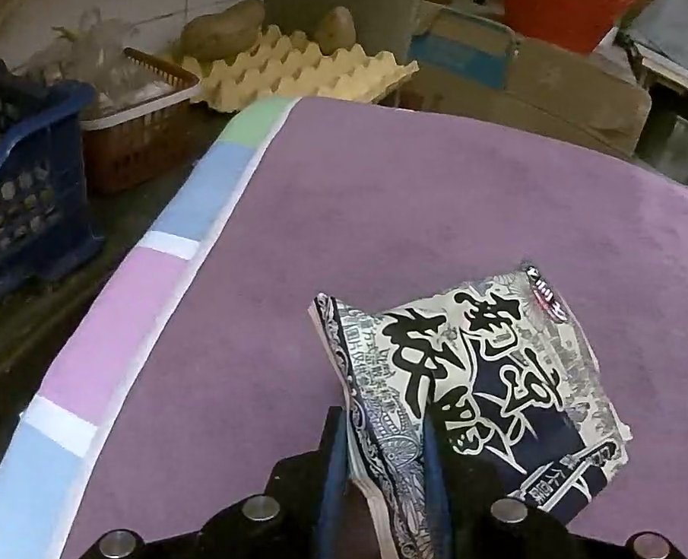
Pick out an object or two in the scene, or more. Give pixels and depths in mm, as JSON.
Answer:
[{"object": "wrapper", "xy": [483, 401], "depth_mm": 123}, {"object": "purple cloth", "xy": [460, 218], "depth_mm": 243}]

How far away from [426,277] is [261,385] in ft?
0.29

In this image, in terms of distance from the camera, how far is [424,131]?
31.3cm

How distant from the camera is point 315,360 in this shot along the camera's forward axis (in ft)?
0.56

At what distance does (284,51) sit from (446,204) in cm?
47.0

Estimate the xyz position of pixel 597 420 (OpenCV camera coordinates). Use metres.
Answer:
(0.084, 0.047, 0.135)

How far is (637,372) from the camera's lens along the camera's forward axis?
176 mm

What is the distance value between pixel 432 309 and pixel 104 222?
297mm

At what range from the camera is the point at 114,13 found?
1.465ft

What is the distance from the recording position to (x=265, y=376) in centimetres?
16.2

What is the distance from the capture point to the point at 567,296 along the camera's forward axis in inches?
8.15

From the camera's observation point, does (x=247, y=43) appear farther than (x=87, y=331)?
Yes

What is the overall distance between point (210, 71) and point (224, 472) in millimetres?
507

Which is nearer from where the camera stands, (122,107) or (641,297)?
(641,297)

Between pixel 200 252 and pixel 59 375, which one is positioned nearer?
pixel 59 375

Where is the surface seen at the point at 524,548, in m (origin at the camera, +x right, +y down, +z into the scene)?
(0.027, 0.041, 0.060)

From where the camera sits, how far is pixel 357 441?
0.349 ft

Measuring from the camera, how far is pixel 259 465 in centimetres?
13.7
